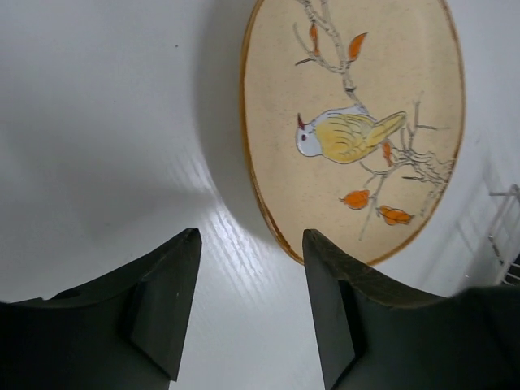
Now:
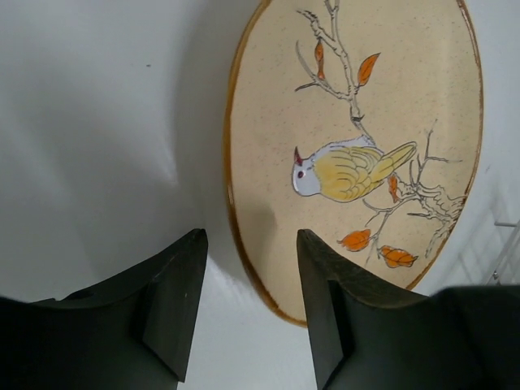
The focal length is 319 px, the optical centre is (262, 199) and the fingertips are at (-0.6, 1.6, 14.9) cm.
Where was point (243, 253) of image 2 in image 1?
[258, 203]
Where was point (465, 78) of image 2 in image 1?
[444, 53]
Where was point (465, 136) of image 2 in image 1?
[450, 105]
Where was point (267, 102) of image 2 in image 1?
[272, 74]
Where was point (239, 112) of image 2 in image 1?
[250, 81]
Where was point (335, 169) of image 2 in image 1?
[334, 133]
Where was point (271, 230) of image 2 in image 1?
[282, 185]
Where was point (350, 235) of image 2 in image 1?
[351, 194]
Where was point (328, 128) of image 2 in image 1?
[325, 97]
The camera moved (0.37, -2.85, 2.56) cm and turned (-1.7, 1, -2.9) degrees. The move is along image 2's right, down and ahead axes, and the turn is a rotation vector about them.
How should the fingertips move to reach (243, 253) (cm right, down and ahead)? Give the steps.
In image 1: (258, 203)
Lens distortion: small
Without the rotation = (258, 203) rotated by (1.7, -1, 2.9) degrees = (252, 193)
Parallax in y = 193 − 253 = -60 px
Pixels from centre = 193 − 199 = -6 px
Depth = (focal length × move down − pixels from centre × move ahead) / parallax = (319 × (-2.85) − (-6) × 2.56) / (-60) = (-909.15 − (-15.36)) / (-60) = -893.79 / (-60) = 14.9 cm
Right of the camera = (x − centre x) × depth / focal length = (243 − 262) × 14.9 / 319 = -0.9 cm
Down from the camera = (y − centre y) × depth / focal length = (253 − 199) × 14.9 / 319 = 2.5 cm
From the fingertips = (right, down, depth) − fingertips = (-0.9, 2.5, 14.9) − (-0.6, 1.6, 14.9) = (-0.3, 0.9, 0.0) cm
Is that point where the fingertips would close? yes
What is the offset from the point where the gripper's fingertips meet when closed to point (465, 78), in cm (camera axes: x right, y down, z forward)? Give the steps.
In image 1: (444, 53)
Lens distortion: small
Without the rotation = (444, 53) rotated by (1.7, -1, 2.9) degrees = (446, 52)
Parallax in y = 52 − 78 = -26 px
Pixels from centre = 52 − 199 = -147 px
Depth = (focal length × move down − pixels from centre × move ahead) / parallax = (319 × (-2.85) − (-147) × 2.56) / (-26) = (-909.15 − (-376.32)) / (-26) = -532.83 / (-26) = 20.5 cm
Right of the camera ≈ 13.2 cm
Down from the camera ≈ -7.9 cm
From the fingertips = (right, down, depth) − fingertips = (13.2, -7.9, 20.5) − (-0.6, 1.6, 14.9) = (13.8, -9.5, 5.6) cm
Is that point where the fingertips would close? no
